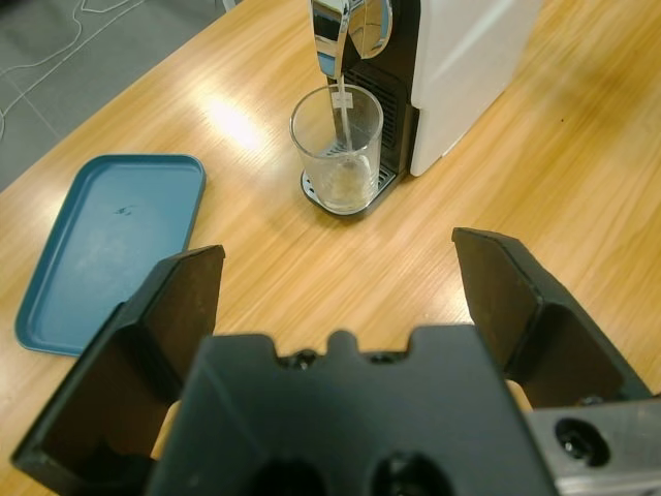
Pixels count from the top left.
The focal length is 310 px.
The distance between the lens and the spot at (535, 168) is 322 mm.
The distance between the lens and the spot at (367, 218) is 325 mm.
The estimated depth of the spot at (614, 130) from the camera is 327 mm.
The spot at (544, 153) is farther from the camera than the spot at (478, 264) by 224 mm.
The distance separating the spot at (389, 122) and the spot at (535, 168) is roughly 178 mm.
The straight-line distance between the spot at (478, 264) and the spot at (544, 153) is 309 mm.
Depth-wise, the spot at (8, 244) exceeds the spot at (389, 122) by 104 mm.
